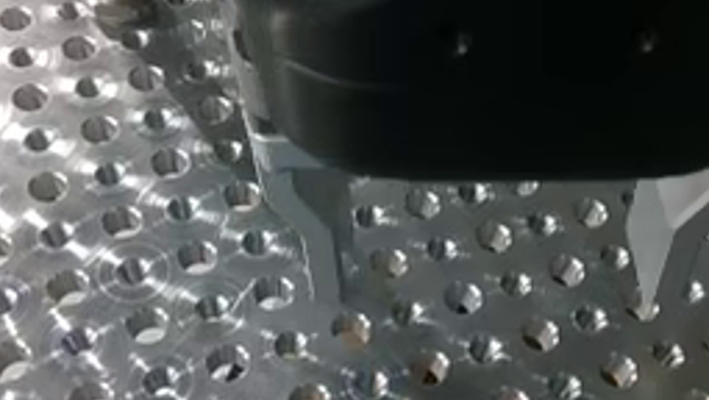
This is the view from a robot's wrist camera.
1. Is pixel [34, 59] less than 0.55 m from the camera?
yes
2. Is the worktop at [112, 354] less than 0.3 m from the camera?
yes
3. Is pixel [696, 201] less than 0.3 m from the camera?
yes
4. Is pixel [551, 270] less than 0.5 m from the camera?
yes
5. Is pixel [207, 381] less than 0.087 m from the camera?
no
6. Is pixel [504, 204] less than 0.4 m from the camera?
yes
